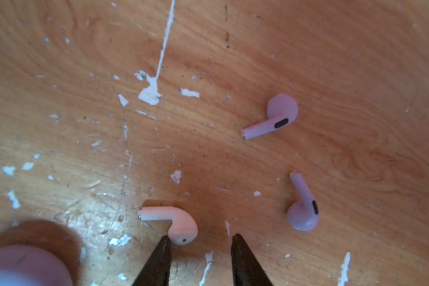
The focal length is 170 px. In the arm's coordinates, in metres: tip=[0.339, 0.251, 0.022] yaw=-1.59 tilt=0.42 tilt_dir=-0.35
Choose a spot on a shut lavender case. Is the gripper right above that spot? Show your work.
Shut lavender case: at (15, 273)
Going straight down, the gripper lands at: (198, 236)
Error right in the image ≈ -0.080 m
Error up in the image ≈ 0.002 m
Image right, in the arm's axes = (cos(yaw), sin(yaw)) = (cos(-1.59), sin(-1.59)) = (-0.019, -1.000)
Image up, in the arm's axes = (-sin(yaw), cos(yaw)) = (1.000, -0.019)
Move = error right · image right + error up · image up = -0.080 · (-0.019, -1.000) + 0.002 · (1.000, -0.019) = (0.004, 0.080) m
Target = tip + move = (0.339, 0.251) + (0.004, 0.080) = (0.343, 0.331) m
Length of the move = √(0.004² + 0.080²) = 0.080 m
Lined up (within 0.02 m)? 0.080 ≥ 0.02, so no
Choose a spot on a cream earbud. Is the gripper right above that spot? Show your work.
Cream earbud: at (183, 225)
Going straight down, the gripper lands at: (198, 236)
Error right in the image ≈ -0.010 m
Error up in the image ≈ 0.009 m
Image right, in the arm's axes = (cos(yaw), sin(yaw)) = (cos(-1.59), sin(-1.59)) = (-0.019, -1.000)
Image up, in the arm's axes = (-sin(yaw), cos(yaw)) = (1.000, -0.019)
Move = error right · image right + error up · image up = -0.010 · (-0.019, -1.000) + 0.009 · (1.000, -0.019) = (0.009, 0.010) m
Target = tip + move = (0.339, 0.251) + (0.009, 0.010) = (0.348, 0.261) m
Length of the move = √(0.009² + 0.010²) = 0.013 m
Lined up (within 0.02 m)? 0.013 < 0.02, so yes
